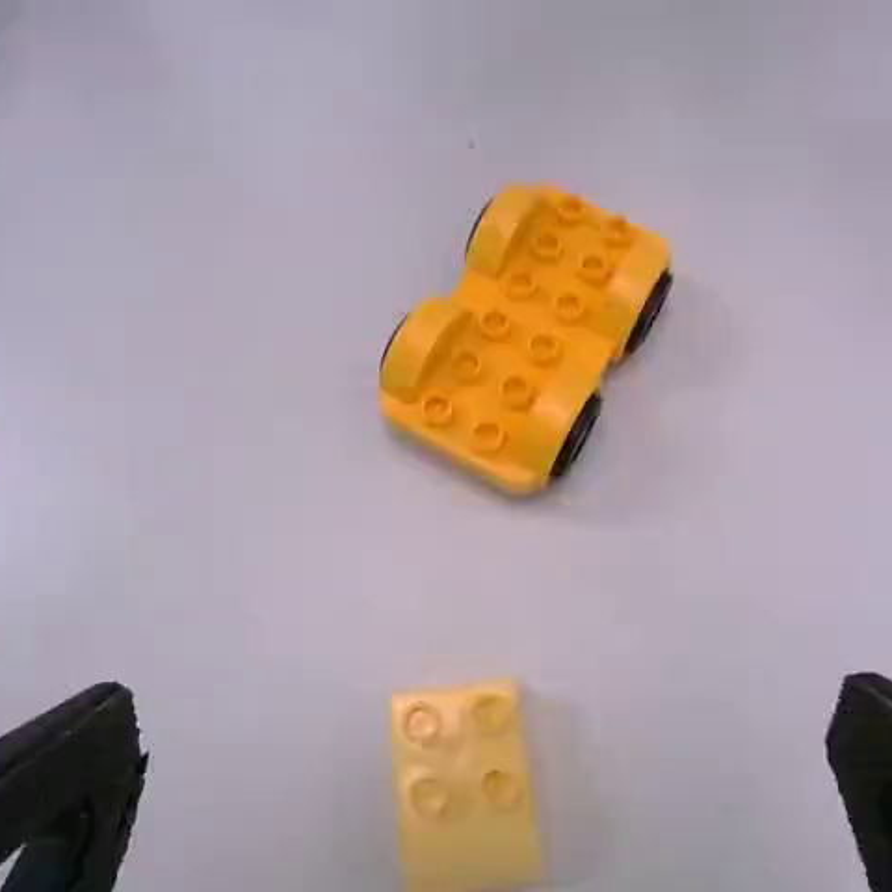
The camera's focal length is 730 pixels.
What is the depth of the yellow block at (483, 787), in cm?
17.5
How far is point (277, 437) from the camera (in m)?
0.23
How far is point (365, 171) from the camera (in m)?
0.26
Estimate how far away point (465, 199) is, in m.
0.26
